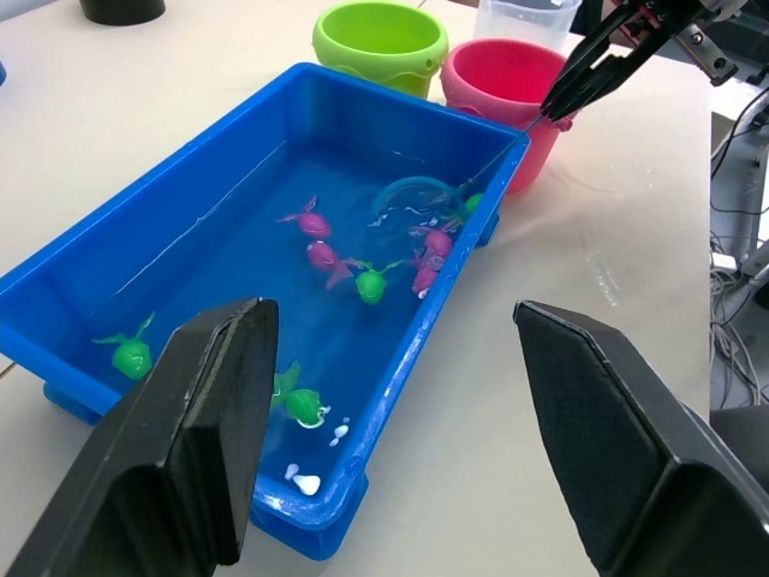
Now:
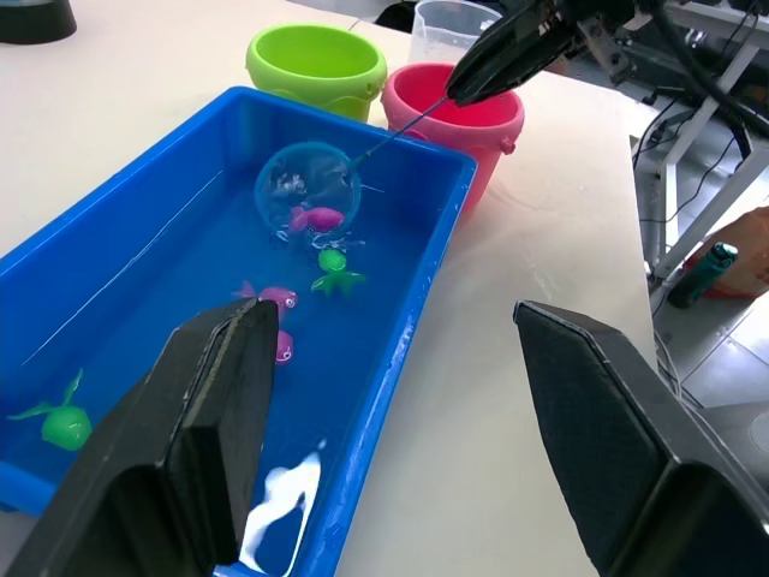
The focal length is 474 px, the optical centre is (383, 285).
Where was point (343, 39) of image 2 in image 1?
[407, 15]
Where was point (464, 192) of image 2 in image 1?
[511, 168]
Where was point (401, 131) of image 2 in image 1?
[457, 107]
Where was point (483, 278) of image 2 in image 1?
[531, 256]
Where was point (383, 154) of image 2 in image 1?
[436, 128]
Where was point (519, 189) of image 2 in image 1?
[580, 169]
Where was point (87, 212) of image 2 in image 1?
[161, 174]
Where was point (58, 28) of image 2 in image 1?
[150, 10]
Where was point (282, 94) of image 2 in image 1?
[344, 69]
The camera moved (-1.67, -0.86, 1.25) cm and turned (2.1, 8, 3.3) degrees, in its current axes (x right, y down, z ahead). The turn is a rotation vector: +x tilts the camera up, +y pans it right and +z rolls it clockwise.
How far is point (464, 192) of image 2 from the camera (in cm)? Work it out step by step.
Match in image 1: (511, 168)
Lens distortion: small
Without the rotation = (511, 168) rotated by (-2.1, -8, -3.3) degrees = (435, 184)
Parallax in x = 435 - 464 = -29 px
Pixels from centre = 435 - 383 = 52 px
Depth = (focal length * move right - pixels from centre * move ahead) / parallax = (474 * (-1.67) - 52 * 1.25) / (-29) = (-791.58 - 65) / (-29) = -856.58 / (-29) = 29.5 cm
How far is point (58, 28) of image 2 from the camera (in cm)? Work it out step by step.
Match in image 1: (150, 10)
Lens distortion: small
Without the rotation = (150, 10) rotated by (-2.1, -8, -3.3) degrees = (51, 27)
Parallax in x = 51 - 58 = -7 px, too small to triangulate
Depth ~ 56.3 cm
